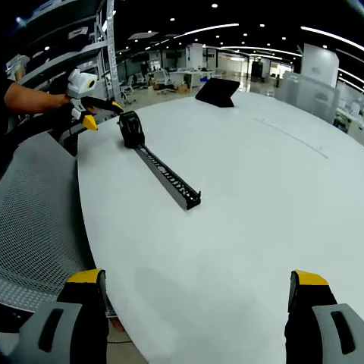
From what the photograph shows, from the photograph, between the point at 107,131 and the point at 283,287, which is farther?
the point at 107,131

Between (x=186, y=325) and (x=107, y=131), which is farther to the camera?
(x=107, y=131)

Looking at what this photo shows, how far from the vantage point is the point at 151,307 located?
0.445 feet

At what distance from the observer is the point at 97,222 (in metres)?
0.231

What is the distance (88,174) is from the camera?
12.98 inches

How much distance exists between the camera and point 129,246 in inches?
7.76

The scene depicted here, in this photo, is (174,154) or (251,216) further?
(174,154)

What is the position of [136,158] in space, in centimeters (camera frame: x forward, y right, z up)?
(35.3, -10.3, 5.5)

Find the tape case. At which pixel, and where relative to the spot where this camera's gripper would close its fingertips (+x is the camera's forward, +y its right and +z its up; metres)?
(129, 127), offset (0.245, -0.145, 0.203)

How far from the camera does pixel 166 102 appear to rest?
2.278 feet

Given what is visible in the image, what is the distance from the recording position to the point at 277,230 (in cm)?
19.1

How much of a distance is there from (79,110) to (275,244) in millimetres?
474

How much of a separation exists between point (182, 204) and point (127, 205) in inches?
3.61

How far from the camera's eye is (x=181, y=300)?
0.465 feet

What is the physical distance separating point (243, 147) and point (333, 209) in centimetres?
24.5

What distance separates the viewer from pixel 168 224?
0.219 meters

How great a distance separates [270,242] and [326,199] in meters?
0.170

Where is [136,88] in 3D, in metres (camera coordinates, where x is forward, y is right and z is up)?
(4.575, -1.588, 3.098)
